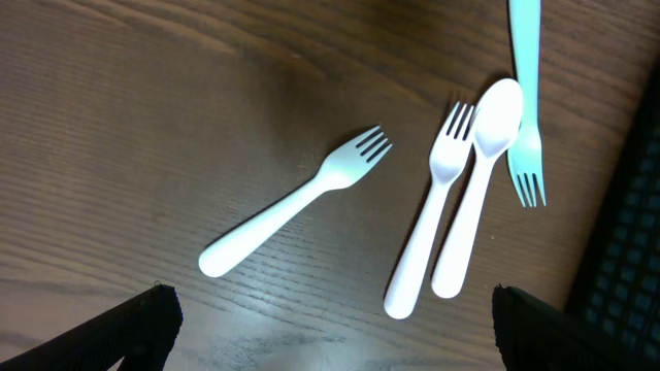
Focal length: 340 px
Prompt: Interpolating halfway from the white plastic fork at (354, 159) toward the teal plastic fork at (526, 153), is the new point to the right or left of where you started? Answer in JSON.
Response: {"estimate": "right"}

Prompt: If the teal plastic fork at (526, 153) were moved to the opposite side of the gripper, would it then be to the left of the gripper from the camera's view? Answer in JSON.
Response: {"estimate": "yes"}

